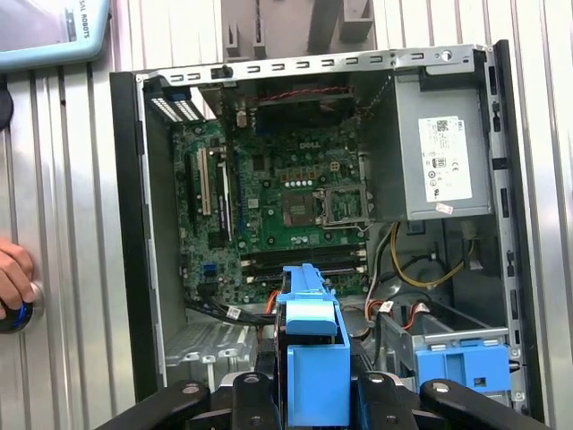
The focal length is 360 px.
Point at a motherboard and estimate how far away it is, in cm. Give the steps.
Location: (269, 202)
Endpoints: (178, 215), (369, 202)
Size in pixels = sqrt((369 - 178)**2 + (215 - 202)**2) = 191 px
Real size ~ 24.6 cm
Depth = focal length * real size / size in pixels = 360 * 24.6 / 191 = 46.4 cm
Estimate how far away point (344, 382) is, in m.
0.121
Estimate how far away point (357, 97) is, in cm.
37.9
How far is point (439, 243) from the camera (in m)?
0.476
